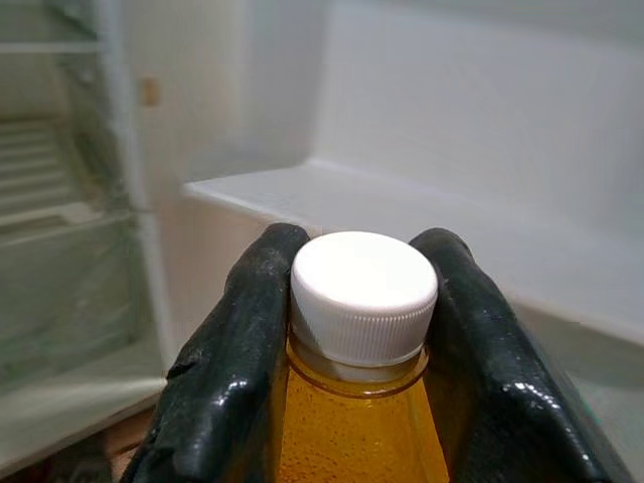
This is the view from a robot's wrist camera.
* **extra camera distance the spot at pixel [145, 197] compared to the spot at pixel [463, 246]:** 16 cm
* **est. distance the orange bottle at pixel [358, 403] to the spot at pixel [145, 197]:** 21 cm
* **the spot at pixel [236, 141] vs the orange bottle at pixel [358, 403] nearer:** the orange bottle at pixel [358, 403]
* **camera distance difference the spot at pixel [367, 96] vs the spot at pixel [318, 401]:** 17 cm
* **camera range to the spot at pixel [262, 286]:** 7 cm
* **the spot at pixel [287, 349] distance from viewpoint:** 8 cm
